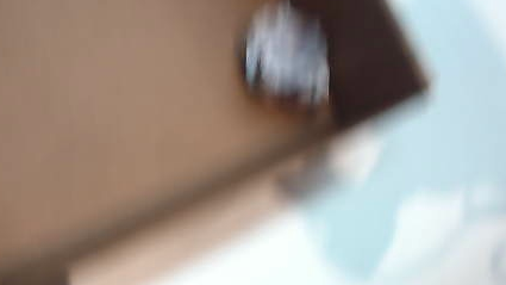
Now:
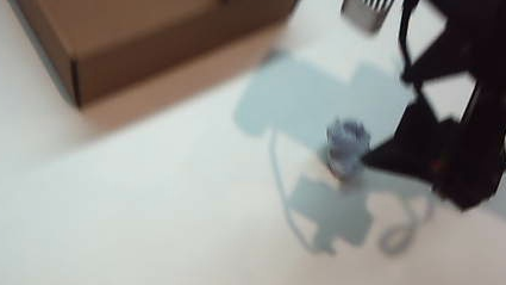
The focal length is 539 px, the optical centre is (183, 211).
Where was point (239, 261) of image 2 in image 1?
out of view
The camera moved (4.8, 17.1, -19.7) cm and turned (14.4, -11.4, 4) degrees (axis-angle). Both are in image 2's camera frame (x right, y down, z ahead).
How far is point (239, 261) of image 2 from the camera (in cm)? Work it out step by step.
In image 1: out of view, so can't triangulate
Depth ≈ 39.4 cm
